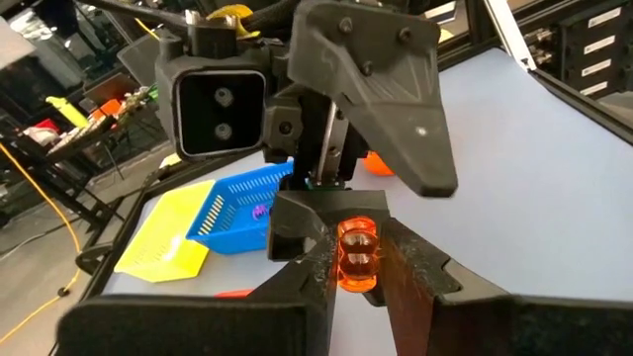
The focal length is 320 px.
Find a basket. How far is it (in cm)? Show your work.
Pixel: (240, 198)
Endpoints: (221, 253), (250, 171)
Span in the image = sqrt((250 - 221)^2 + (253 - 171)^2) = 87 px
True span: about 12.3 cm
Depth = focal length * true span / span in the image = 320 * 12.3 / 87 = 45.2 cm
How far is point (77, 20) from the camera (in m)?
2.978
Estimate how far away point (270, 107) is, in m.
0.150
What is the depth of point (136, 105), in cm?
189.5
